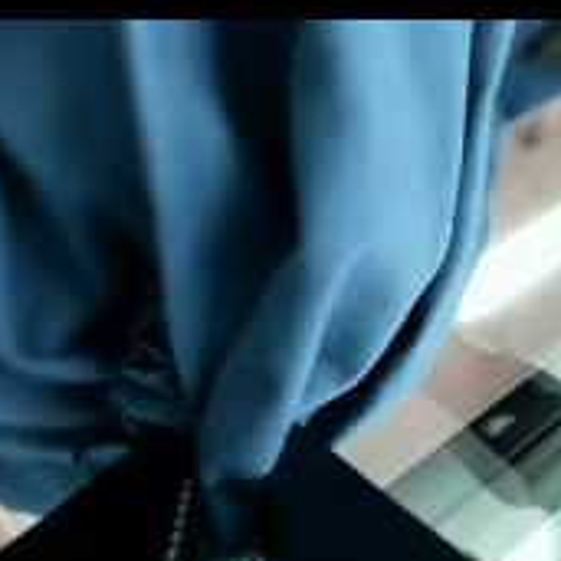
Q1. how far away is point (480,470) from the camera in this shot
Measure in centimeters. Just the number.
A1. 39.3

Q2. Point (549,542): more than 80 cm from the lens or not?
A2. nope

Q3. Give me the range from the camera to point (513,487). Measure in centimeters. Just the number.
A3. 40.8

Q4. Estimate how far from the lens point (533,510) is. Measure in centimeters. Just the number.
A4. 41.1

